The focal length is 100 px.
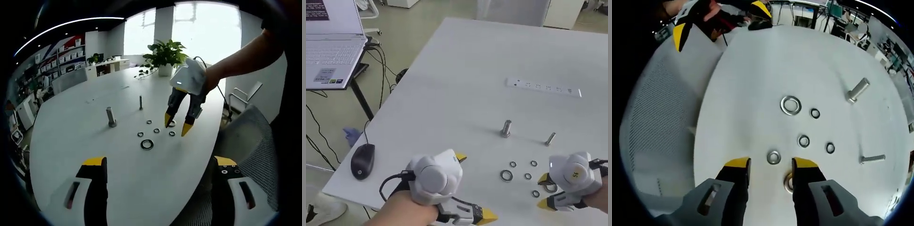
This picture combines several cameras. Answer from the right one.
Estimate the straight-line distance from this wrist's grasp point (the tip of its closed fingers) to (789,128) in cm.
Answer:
5.4

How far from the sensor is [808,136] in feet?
0.444

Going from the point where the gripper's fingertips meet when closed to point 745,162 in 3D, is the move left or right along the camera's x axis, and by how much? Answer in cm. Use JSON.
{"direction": "left", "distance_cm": 2.4}

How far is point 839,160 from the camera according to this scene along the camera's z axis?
0.380ft

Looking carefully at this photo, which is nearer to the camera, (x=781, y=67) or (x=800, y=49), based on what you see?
(x=781, y=67)

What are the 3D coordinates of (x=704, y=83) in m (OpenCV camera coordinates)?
(-0.139, -0.070, 0.187)

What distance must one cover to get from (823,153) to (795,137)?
0.051 metres

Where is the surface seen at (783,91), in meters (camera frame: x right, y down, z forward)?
(0.028, -0.040, 0.167)

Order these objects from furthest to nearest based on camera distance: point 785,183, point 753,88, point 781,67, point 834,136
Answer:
point 781,67 → point 753,88 → point 834,136 → point 785,183

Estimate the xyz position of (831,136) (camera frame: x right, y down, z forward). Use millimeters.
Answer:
(104, 34, 132)

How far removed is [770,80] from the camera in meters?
0.178

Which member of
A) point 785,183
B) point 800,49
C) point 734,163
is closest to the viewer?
point 734,163

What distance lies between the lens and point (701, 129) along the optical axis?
143mm

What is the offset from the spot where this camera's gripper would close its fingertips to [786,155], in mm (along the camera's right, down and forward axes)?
(23, -8, 1)

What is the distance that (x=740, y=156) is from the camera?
0.127 meters

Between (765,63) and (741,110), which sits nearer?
(741,110)

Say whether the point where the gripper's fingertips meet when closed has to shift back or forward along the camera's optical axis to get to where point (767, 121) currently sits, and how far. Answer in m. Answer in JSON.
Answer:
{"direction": "forward", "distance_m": 0.021}

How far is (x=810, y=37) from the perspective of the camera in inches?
11.01

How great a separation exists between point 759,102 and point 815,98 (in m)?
0.099

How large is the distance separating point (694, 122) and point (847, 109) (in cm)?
29.7

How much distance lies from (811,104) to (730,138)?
141 mm

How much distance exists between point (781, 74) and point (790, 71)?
0.075 ft

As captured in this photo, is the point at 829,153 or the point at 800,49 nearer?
the point at 829,153

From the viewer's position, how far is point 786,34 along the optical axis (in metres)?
0.280

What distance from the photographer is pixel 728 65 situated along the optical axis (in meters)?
0.205

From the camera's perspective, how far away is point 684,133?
134mm

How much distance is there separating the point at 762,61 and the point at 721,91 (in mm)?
112
